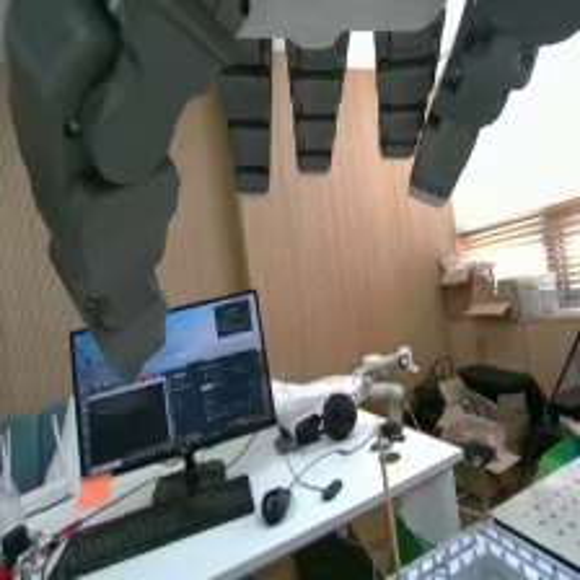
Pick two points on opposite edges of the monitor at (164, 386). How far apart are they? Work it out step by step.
Physical size ≈ 52.6 cm
Opposite edges: (79, 406), (266, 363)
Size in the image = √((266 - 79)² + (406 - 363)²) = 192 px
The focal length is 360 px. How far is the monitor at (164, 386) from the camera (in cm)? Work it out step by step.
Distance = focal length × physical size / size in the image = 360 × 52.6 / 192 = 98.6 cm
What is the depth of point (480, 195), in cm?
328.3
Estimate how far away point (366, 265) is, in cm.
308.0
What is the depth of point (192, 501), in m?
0.905
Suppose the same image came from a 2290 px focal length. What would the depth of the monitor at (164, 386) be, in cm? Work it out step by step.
Distance = focal length × physical size / size in the image = 2290 × 52.6 / 192 = 627.4 cm
